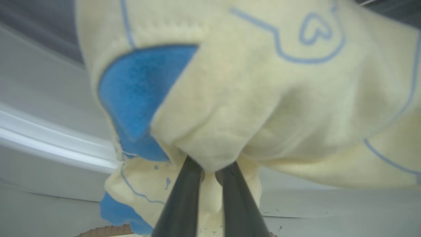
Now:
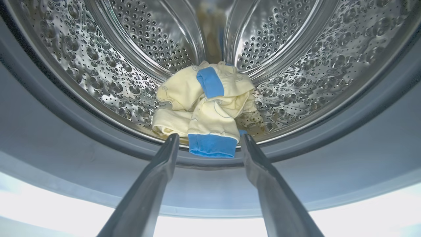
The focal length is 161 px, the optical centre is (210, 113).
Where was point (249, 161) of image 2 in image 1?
moved
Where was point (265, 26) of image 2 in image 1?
out of view
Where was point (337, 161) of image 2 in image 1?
out of view
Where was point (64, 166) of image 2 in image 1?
out of view
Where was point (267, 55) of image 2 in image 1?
out of view
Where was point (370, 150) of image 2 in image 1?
out of view
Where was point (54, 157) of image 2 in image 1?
out of view
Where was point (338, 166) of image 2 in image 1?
out of view
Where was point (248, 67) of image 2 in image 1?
out of view
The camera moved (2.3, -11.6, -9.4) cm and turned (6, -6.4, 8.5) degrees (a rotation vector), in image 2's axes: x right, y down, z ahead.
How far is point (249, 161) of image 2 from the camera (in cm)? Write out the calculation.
Match in image 1: it moved, so can't triangulate
Depth ≈ 8.5 cm
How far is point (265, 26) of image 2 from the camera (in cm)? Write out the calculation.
Match in image 1: out of view, so can't triangulate
Depth ≈ 36.3 cm
